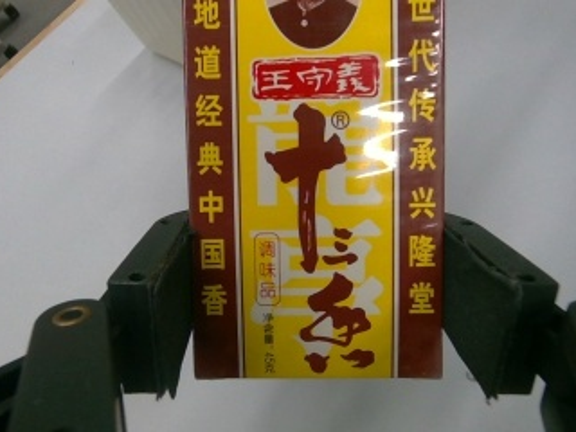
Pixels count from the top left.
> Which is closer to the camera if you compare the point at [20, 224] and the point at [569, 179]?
the point at [569, 179]
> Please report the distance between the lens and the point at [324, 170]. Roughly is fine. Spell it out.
three inches
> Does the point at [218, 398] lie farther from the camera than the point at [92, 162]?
no
